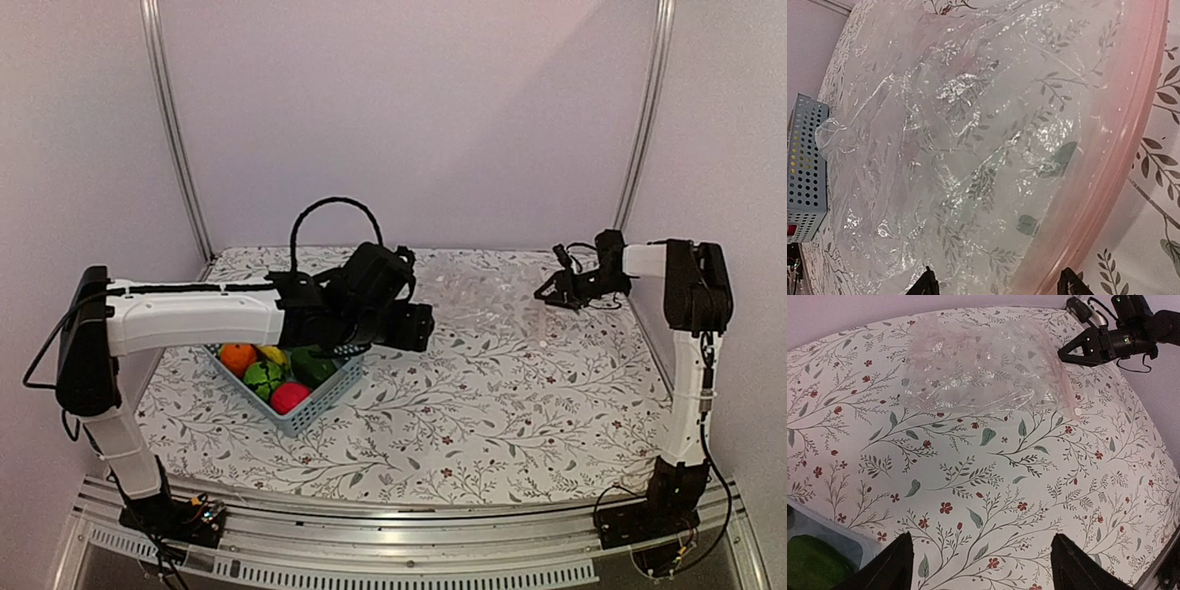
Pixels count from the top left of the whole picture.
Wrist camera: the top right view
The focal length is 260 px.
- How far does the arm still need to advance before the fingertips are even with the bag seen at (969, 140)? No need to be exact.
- 10 centimeters
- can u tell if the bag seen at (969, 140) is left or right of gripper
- Left
